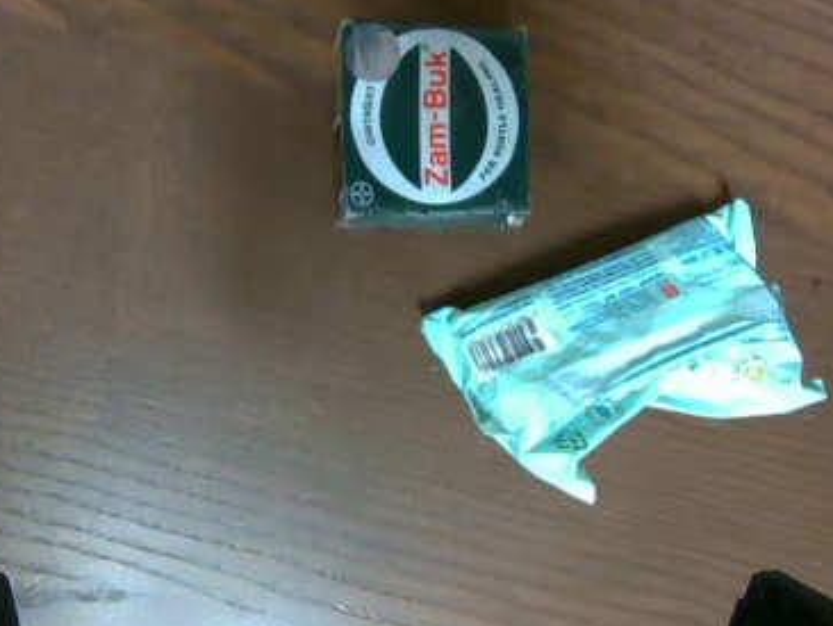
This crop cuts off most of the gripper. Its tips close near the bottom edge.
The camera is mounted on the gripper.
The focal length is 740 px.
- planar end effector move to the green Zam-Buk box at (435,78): 2.0 centimeters to the right; 4.7 centimeters up.
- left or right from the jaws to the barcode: Right.
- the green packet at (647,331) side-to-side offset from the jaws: 9.0 centimeters to the right.
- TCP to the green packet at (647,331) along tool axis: 14.8 centimeters.
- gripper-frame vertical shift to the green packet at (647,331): 2.7 centimeters down.
